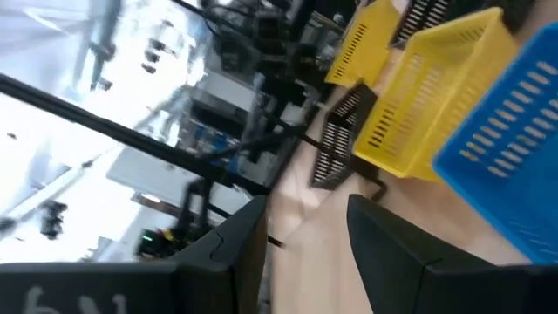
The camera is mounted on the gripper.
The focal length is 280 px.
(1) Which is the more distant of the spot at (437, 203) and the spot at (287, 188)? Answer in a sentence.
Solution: Of the spot at (437, 203) and the spot at (287, 188), the camera is farther from the spot at (287, 188).
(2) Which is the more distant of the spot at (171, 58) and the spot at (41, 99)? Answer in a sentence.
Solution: Of the spot at (171, 58) and the spot at (41, 99), the camera is farther from the spot at (171, 58).
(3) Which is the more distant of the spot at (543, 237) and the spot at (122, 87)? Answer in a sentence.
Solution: Of the spot at (543, 237) and the spot at (122, 87), the camera is farther from the spot at (122, 87).
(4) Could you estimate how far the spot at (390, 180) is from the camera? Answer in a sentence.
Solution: The depth of the spot at (390, 180) is 31.9 centimetres.
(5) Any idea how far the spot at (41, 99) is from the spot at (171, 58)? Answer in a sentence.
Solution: The Euclidean distance from the spot at (41, 99) to the spot at (171, 58) measures 247.9 centimetres.
